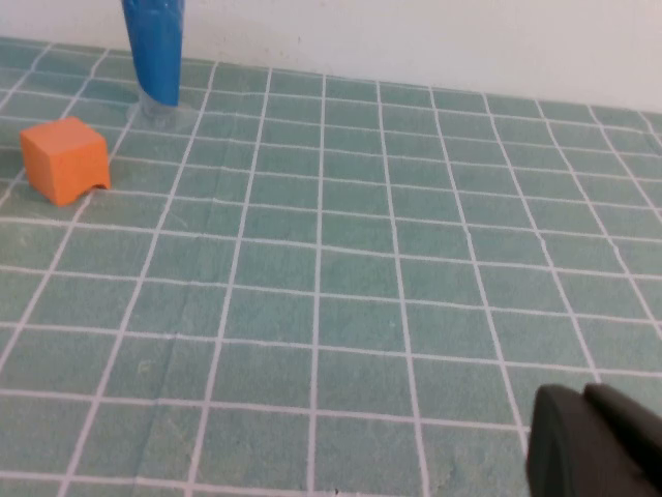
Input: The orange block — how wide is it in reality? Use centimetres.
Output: About 5.0cm.
